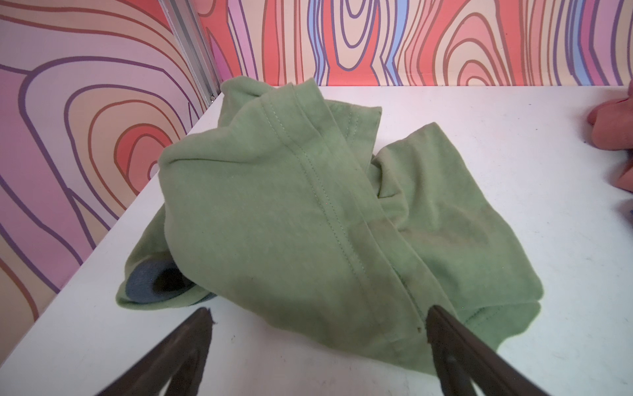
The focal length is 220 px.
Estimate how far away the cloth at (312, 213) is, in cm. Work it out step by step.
True size ≈ 23.7 cm
Edge pixels: (159, 180), (529, 262)
Size in pixels = √((529 − 159)² + (262 − 180)²) = 379 px
Distance from the camera = focal length × true size ÷ size in pixels = 220 × 23.7 ÷ 379 = 13.8 cm
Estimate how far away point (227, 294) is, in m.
0.137
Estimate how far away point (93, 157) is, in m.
0.264
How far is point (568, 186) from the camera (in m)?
0.216
